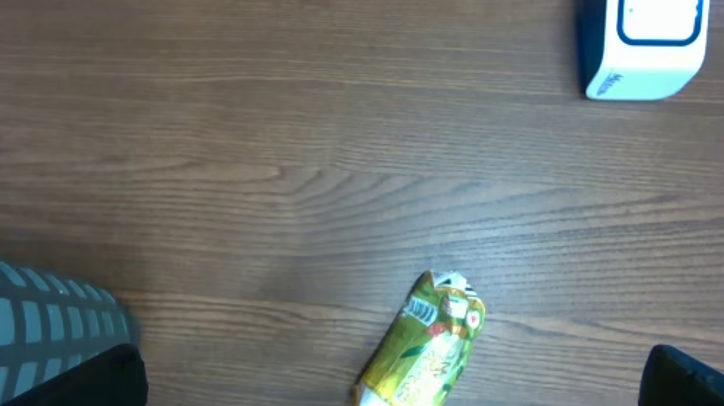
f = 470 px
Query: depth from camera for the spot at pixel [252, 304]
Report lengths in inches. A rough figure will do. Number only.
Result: 16
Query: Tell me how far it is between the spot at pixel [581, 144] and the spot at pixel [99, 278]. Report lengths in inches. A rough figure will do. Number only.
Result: 18
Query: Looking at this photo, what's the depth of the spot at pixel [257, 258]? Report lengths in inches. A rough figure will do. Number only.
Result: 17
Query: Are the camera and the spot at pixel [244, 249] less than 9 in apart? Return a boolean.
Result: False
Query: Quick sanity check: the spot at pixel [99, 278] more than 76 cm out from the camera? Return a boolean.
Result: False
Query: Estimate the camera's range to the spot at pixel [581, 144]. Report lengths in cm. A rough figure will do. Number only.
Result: 44
